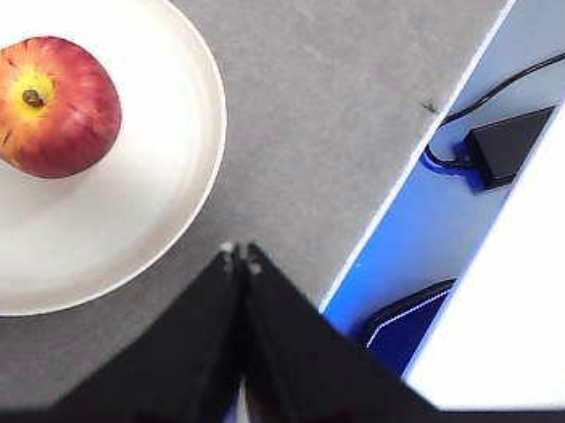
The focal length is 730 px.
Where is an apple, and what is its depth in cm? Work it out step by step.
Location: (44, 97)
Endpoints: (20, 43), (73, 174)
Apparent span = sqrt((73 - 20)^2 + (174 - 43)^2) = 141 px
True span: about 7.0 cm
Depth = focal length * true span / apparent span = 730 * 7.0 / 141 = 36.2 cm
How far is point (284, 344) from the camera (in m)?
0.09
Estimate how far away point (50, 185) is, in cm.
40.0
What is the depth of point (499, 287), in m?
0.36
